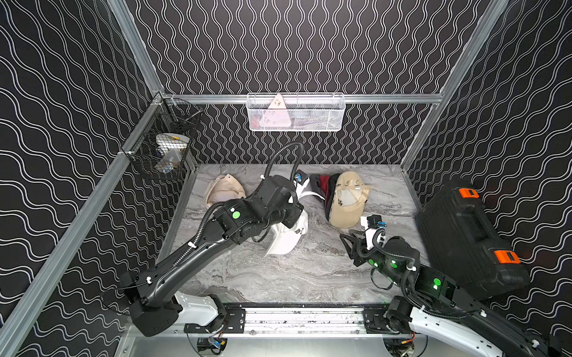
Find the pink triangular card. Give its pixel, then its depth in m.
(273, 118), 0.894 m
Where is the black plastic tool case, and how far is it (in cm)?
(457, 224), 75.6 cm
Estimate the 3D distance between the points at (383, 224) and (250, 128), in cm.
65.1
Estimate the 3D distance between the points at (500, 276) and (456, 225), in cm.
19.5
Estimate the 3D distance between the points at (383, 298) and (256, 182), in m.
0.757
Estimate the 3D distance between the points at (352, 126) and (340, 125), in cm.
18.0
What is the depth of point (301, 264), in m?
0.885
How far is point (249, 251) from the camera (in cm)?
92.0
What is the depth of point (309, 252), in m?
0.918
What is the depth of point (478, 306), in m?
0.474
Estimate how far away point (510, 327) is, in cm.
45.4
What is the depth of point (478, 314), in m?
0.465
